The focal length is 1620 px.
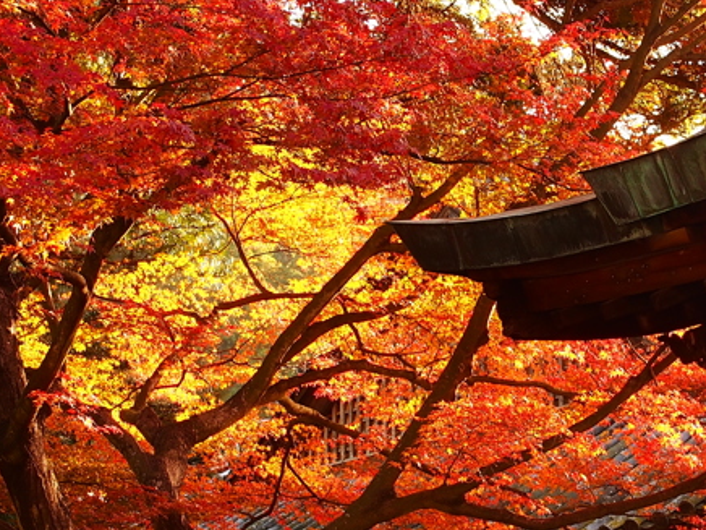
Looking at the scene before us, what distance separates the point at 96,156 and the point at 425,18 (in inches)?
139

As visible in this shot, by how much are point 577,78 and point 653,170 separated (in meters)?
8.95

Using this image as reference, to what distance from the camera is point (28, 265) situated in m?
11.0

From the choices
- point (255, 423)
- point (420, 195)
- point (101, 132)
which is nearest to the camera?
point (101, 132)

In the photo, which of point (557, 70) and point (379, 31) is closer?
point (379, 31)

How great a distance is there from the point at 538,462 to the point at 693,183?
7.23 m

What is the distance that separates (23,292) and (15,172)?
357 cm

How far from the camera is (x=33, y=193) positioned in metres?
9.25

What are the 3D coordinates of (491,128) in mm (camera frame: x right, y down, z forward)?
(901, -886, 10528)

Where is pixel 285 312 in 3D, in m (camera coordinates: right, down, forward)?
(-0.60, 0.42, 14.71)

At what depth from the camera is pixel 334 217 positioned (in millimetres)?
13585

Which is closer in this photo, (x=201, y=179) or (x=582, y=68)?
(x=201, y=179)

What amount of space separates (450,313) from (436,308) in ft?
0.38

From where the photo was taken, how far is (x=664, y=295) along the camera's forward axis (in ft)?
18.9

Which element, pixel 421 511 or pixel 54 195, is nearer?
pixel 54 195

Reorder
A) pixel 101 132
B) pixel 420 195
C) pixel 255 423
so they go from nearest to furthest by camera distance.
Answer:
pixel 101 132 → pixel 420 195 → pixel 255 423

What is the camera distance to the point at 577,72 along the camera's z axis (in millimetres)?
14859

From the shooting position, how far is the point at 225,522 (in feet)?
48.7

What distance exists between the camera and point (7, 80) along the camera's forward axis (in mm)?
9901

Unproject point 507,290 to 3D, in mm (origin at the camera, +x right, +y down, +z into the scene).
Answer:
(560, 94, 5852)

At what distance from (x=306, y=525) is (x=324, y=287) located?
23.4ft

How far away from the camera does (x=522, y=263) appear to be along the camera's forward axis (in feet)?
18.1

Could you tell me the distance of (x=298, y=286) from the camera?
14.8m
